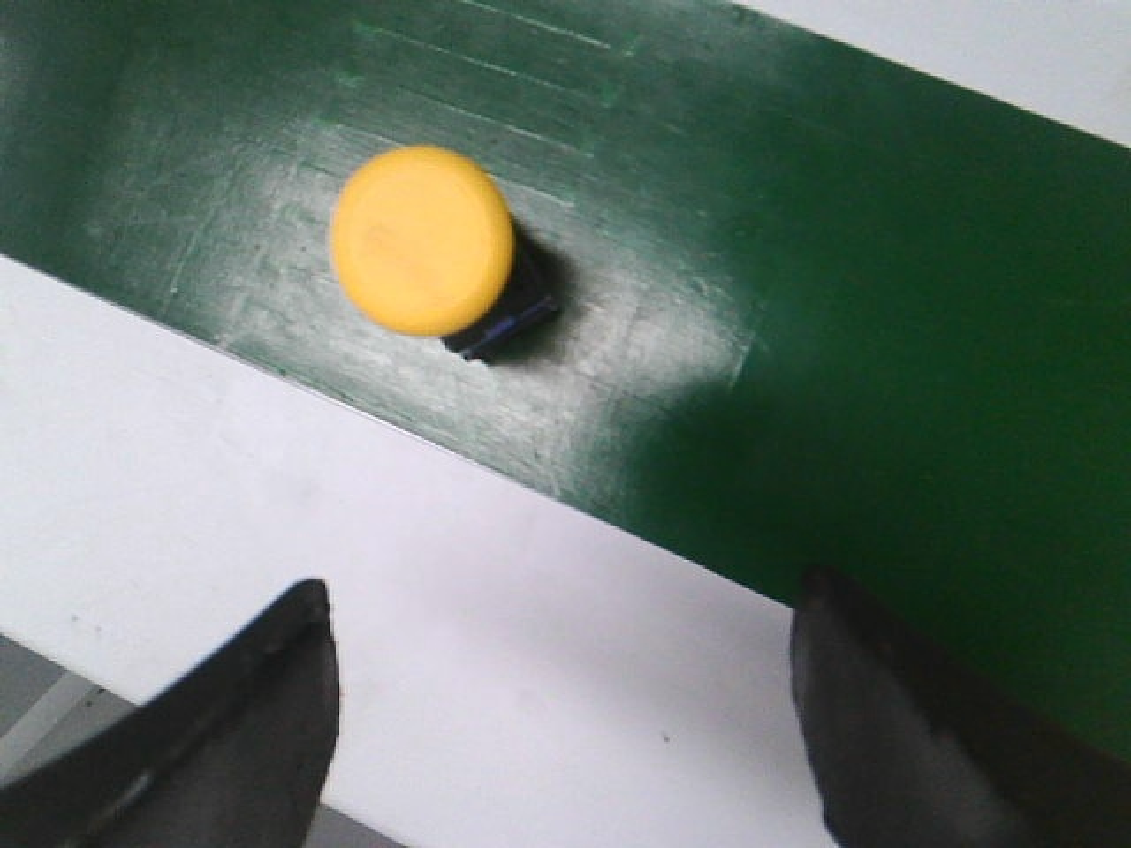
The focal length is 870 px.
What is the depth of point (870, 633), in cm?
9.4
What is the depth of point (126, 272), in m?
0.263
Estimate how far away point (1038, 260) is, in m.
0.232
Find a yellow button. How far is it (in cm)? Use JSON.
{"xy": [421, 230], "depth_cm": 17.3}
